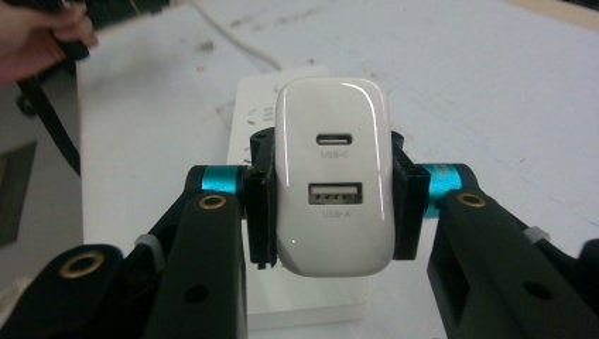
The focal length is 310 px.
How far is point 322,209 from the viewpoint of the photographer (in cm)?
8.9

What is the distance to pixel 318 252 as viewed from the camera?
3.46 inches

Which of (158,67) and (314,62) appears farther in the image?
(158,67)

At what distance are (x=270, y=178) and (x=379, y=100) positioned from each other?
4.3 centimetres

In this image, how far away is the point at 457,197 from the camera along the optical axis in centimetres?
7.7

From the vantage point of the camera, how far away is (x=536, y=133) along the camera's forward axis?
0.775ft

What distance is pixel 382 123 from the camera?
0.095 m

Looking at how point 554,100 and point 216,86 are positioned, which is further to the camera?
point 216,86

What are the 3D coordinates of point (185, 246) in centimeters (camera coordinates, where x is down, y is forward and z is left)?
(1.6, 6.1, 2.3)

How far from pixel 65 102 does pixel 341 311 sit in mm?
2037

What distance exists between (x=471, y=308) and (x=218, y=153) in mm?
246

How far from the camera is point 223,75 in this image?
35.9 centimetres

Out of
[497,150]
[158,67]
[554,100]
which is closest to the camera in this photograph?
[497,150]

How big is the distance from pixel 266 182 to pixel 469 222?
0.049 metres

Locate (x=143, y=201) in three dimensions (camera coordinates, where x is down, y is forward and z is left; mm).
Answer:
(27, 255, 130)

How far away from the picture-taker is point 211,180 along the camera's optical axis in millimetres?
90

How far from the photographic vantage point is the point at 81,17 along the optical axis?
313 mm
